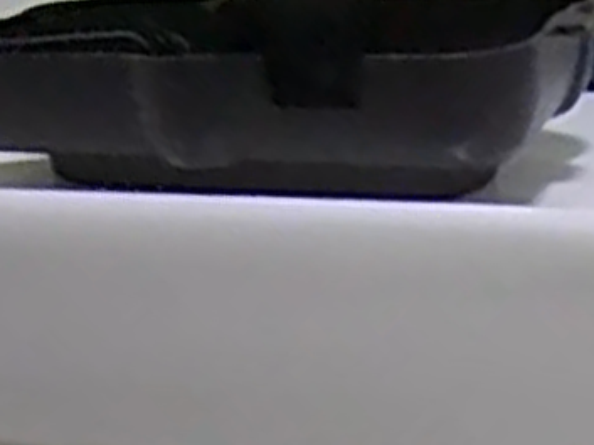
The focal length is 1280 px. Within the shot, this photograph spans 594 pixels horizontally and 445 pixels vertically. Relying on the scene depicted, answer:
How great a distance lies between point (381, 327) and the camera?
16.8 cm

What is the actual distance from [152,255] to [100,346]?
0.017 metres

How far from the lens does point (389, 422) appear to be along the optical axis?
17.2 cm

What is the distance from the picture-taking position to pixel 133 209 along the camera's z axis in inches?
6.92

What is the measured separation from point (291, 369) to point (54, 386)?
0.037m

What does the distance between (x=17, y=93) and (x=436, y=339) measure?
9.6cm

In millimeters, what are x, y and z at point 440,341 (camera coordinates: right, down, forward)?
(18, 15, 166)

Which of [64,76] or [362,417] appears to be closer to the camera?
[362,417]

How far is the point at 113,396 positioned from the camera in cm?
18.7

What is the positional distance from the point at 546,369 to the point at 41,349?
0.073 metres

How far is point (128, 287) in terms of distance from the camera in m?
0.181

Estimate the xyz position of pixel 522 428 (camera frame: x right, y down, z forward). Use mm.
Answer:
(29, 27, 165)

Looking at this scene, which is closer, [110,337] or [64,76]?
[110,337]

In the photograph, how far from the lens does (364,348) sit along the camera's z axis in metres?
0.170

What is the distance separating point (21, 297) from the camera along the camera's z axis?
0.184 m

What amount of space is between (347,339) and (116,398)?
0.126 ft

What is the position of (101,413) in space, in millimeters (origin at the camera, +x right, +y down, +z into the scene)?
(-29, 28, 187)

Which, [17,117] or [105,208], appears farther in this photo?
[17,117]

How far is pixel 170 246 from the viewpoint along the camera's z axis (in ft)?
0.582

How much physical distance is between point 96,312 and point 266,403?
0.028 metres

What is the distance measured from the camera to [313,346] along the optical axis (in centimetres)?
17.4
